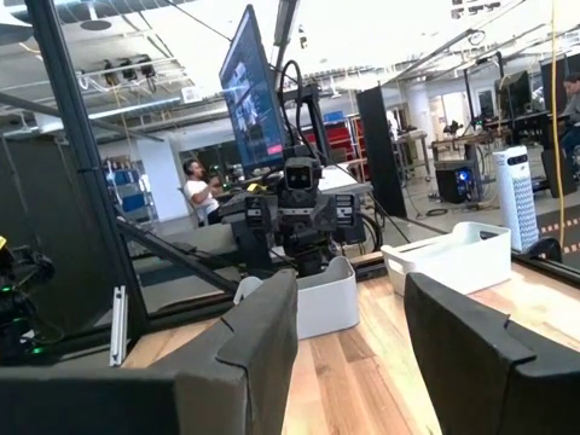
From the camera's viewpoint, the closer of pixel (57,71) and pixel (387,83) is pixel (57,71).
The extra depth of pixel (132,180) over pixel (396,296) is 3.71 meters.
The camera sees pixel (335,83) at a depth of 4.76 meters.
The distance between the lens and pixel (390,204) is 4.01 meters.
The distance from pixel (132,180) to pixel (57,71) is 3.92 meters.
